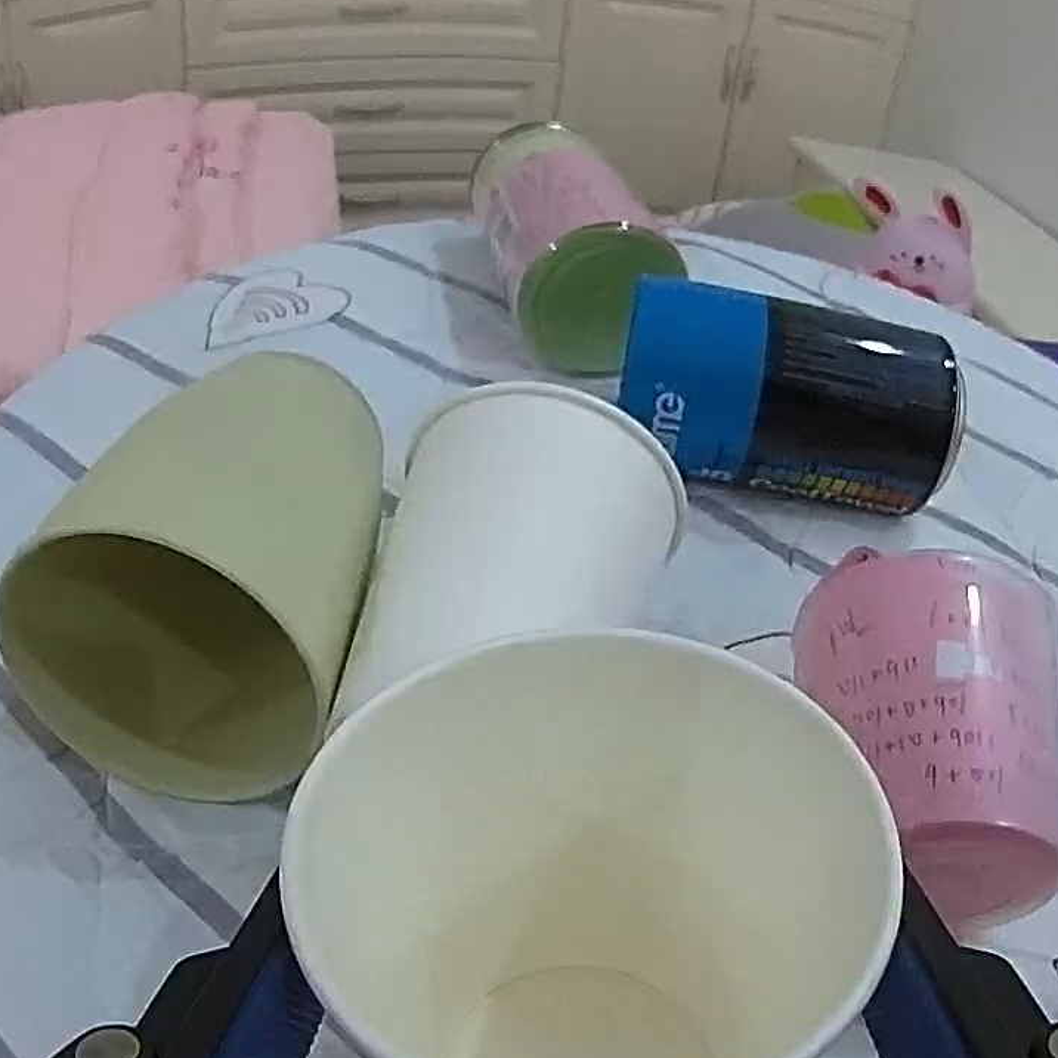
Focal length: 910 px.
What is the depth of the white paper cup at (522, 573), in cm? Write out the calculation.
Physical span ≈ 5.8 cm
Edge pixels: (387, 534), (645, 610)
Span in pixels = sqrt((645 - 387)^2 + (610 - 534)^2) = 269 px
Distance = focal length * physical span / span in pixels = 910 * 5.8 / 269 = 19.6 cm
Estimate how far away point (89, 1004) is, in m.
0.15
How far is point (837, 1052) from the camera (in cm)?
17.0
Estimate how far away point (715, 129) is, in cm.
180.1
